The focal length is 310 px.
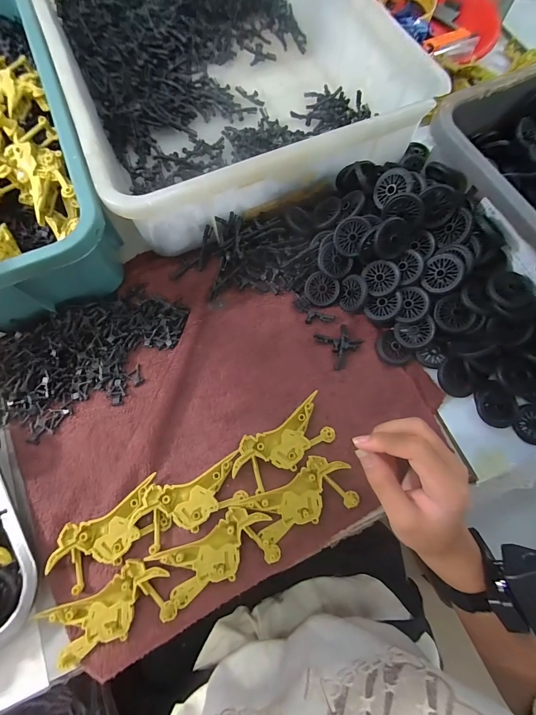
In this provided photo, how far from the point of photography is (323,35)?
445 mm

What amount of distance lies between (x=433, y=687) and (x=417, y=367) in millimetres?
248

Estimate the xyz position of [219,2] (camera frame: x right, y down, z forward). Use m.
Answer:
(-0.074, -0.542, 0.473)

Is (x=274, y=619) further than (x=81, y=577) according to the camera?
Yes

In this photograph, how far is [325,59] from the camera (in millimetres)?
455

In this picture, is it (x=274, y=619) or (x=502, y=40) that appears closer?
(x=274, y=619)

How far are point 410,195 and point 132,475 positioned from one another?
14.60 inches

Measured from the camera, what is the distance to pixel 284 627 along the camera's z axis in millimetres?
349

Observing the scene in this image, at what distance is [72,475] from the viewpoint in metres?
0.291

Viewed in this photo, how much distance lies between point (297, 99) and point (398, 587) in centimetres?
67.7

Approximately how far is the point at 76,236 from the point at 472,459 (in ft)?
1.352

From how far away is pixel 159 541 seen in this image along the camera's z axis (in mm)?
271

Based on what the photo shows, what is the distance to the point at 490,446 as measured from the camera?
30.4 centimetres

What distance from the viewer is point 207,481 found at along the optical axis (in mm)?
282

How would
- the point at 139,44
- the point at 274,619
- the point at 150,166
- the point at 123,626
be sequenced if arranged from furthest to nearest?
the point at 139,44 → the point at 150,166 → the point at 274,619 → the point at 123,626

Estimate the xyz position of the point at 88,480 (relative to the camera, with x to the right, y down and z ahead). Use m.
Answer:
(-0.169, 0.116, 0.292)

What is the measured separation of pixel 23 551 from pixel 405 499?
315mm

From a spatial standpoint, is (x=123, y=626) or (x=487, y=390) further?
(x=487, y=390)

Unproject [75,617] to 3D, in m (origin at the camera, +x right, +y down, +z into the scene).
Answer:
(-0.159, 0.215, 0.256)

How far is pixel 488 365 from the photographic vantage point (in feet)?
0.990

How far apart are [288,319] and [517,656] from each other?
349 mm

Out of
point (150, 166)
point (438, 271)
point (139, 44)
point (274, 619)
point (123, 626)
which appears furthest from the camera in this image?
point (139, 44)

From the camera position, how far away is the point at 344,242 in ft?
1.060
